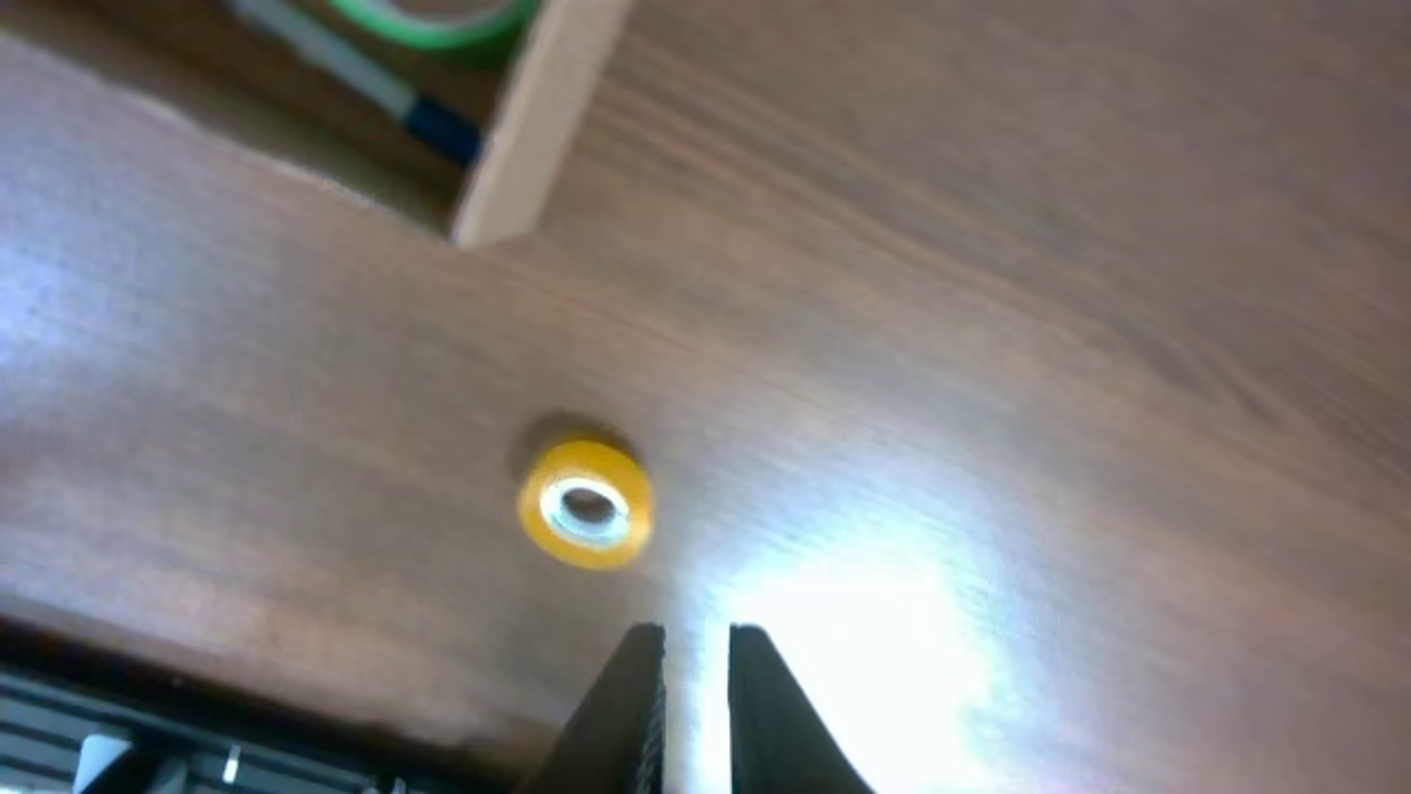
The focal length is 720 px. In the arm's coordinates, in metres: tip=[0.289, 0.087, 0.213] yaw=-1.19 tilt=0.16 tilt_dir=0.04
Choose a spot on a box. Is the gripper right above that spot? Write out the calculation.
Box: pixel (184, 62)
Going straight down, the gripper lands at: (673, 335)
Gap right in the image: about -0.188 m
Gap up in the image: about 0.108 m
Image right, in the arm's axes = (cos(yaw), sin(yaw)) = (cos(-1.19), sin(-1.19)) = (0.372, -0.928)
Image up, in the arm's axes = (-sin(yaw), cos(yaw)) = (0.928, 0.372)
Move = gap right * image right + gap up * image up = -0.188 * (0.372, -0.928) + 0.108 * (0.928, 0.372) = (0.030, 0.215) m
New position = tip + move = (0.289, 0.087) + (0.030, 0.215) = (0.319, 0.302) m
Length of the move = sqrt(0.030^2 + 0.215^2) = 0.217 m
Lined up (within 0.02 m)? 0.217 >= 0.02, so no
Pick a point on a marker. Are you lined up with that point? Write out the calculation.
Marker: pixel (428, 120)
Going straight down, the gripper lands at: (673, 335)
Gap right in the image: about -0.097 m
Gap up in the image: about 0.087 m
Image right, in the arm's axes = (cos(yaw), sin(yaw)) = (cos(-1.19), sin(-1.19)) = (0.372, -0.928)
Image up, in the arm's axes = (-sin(yaw), cos(yaw)) = (0.928, 0.372)
Move = gap right * image right + gap up * image up = -0.097 * (0.372, -0.928) + 0.087 * (0.928, 0.372) = (0.045, 0.122) m
New position = tip + move = (0.289, 0.087) + (0.045, 0.122) = (0.334, 0.209) m
Length of the move = sqrt(0.045^2 + 0.122^2) = 0.130 m
Lined up (within 0.02 m)? 0.130 >= 0.02, so no
